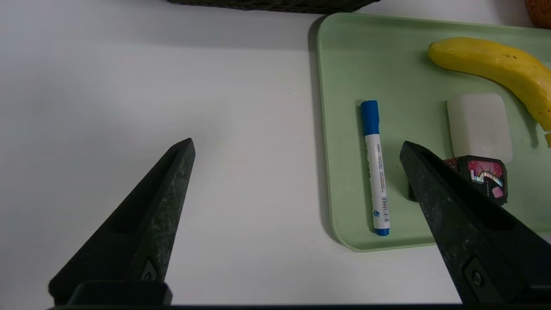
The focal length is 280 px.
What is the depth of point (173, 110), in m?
0.281
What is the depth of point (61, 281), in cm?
6.1
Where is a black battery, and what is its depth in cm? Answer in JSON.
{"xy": [484, 176], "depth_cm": 23.8}
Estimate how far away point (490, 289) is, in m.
0.070
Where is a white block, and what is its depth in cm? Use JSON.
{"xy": [478, 124], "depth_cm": 31.0}
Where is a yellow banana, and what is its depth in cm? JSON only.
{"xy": [494, 68], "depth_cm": 32.8}
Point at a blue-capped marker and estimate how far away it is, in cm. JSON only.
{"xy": [375, 168], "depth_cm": 29.4}
